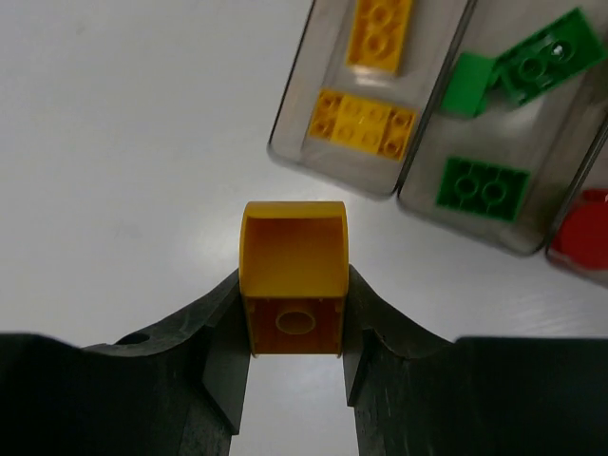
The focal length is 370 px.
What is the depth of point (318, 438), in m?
0.302
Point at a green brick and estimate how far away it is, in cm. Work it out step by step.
Position in the image: (473, 68)
Endpoints: (460, 115), (478, 55)
Size in the image = sqrt((478 - 460)**2 + (115 - 55)**2) = 63 px
Real size ~ 3.3 cm
Distance = focal length * real size / size in the image = 370 * 3.3 / 63 = 19.4 cm
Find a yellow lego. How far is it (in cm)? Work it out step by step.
Position in the image: (381, 21)
Endpoints: (353, 27), (405, 37)
Size in the image = sqrt((405 - 353)**2 + (37 - 27)**2) = 53 px
Real size ~ 3.3 cm
Distance = focal length * real size / size in the image = 370 * 3.3 / 53 = 23.0 cm
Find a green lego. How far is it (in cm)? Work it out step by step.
Position in the image: (488, 190)
Endpoints: (443, 179), (522, 197)
Size in the image = sqrt((522 - 443)**2 + (197 - 179)**2) = 81 px
Real size ~ 4.6 cm
Distance = focal length * real size / size in the image = 370 * 4.6 / 81 = 21.0 cm
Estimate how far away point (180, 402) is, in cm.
6.3
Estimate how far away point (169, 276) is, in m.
0.311
